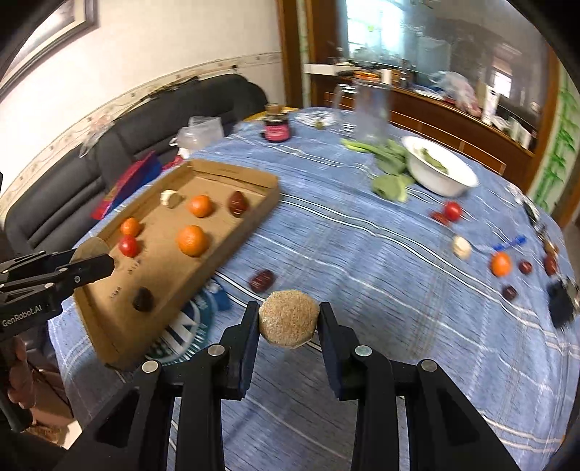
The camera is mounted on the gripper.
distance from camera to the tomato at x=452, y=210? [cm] Around 25.8cm
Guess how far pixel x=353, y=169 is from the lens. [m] Around 0.356m
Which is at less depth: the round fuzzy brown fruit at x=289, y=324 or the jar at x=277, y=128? The round fuzzy brown fruit
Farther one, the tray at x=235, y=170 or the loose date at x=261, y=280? The tray
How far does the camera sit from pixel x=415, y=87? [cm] Around 68.8cm
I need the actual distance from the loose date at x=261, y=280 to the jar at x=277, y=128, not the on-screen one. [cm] Around 35.8cm
